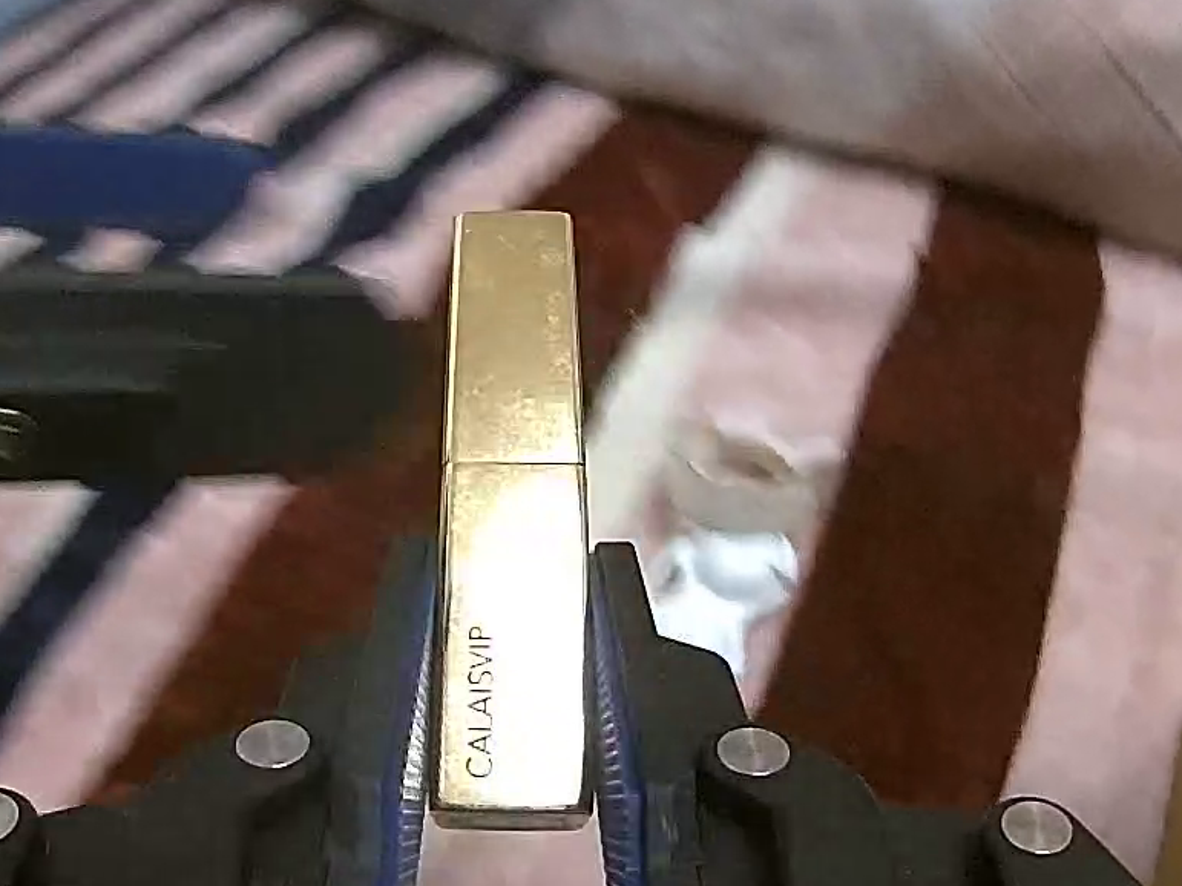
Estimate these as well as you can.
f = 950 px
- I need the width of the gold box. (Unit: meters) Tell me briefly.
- Approximately 0.018 metres.
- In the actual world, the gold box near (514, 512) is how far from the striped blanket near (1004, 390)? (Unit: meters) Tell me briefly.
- ~0.239 metres
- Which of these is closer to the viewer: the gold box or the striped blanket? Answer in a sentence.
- That would be the gold box.
